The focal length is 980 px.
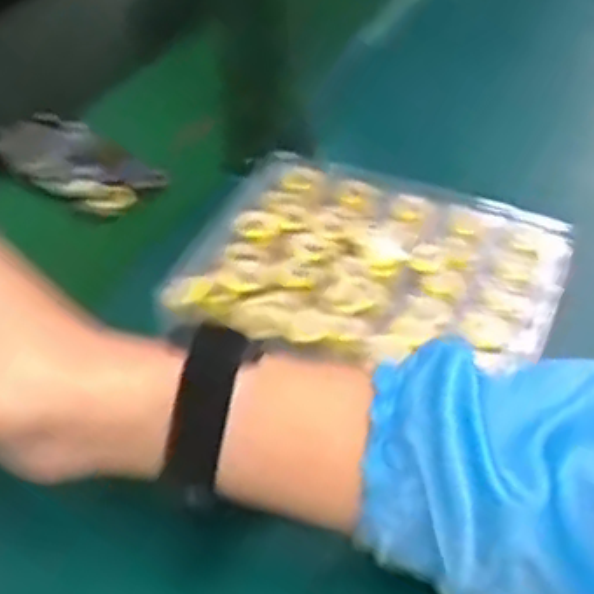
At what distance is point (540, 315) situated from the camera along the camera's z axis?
0.471m

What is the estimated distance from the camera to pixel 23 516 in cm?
41.6

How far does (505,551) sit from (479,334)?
5.34 inches

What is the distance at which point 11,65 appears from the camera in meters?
1.116

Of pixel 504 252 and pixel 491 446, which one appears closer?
pixel 491 446

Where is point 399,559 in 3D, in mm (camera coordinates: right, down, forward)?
(39, 101, 377)

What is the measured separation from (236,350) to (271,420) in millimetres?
35

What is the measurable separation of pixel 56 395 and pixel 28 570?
93mm

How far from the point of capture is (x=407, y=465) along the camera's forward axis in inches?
13.87

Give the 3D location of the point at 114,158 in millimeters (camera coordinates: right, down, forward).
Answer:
(-123, -95, 678)

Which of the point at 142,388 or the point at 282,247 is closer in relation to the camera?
the point at 142,388

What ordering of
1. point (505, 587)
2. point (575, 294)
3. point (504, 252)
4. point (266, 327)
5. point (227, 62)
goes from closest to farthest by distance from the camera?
point (505, 587) → point (266, 327) → point (504, 252) → point (227, 62) → point (575, 294)

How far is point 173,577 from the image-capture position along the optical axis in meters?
0.416

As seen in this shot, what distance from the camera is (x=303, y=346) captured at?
1.445ft

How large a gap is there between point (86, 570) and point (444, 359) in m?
0.173

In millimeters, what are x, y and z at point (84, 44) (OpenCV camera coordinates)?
(-230, -275, 1085)

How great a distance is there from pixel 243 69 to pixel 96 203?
0.130 meters

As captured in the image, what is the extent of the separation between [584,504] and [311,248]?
0.650 feet

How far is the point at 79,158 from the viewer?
0.681 metres

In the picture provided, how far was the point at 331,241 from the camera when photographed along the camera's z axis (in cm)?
49.6

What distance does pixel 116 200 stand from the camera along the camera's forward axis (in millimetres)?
638

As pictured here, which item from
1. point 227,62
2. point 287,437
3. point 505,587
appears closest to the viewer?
point 505,587

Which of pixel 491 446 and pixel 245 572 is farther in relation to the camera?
pixel 245 572
